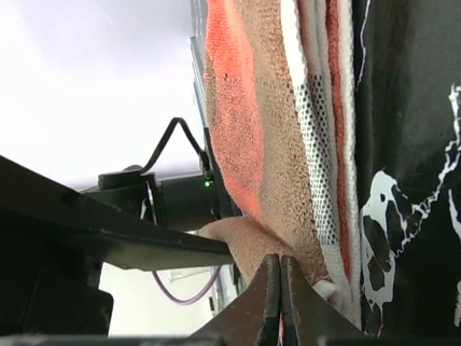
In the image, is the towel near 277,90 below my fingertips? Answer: no
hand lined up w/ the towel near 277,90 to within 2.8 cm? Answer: no
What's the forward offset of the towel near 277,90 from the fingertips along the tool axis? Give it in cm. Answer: 3.0 cm
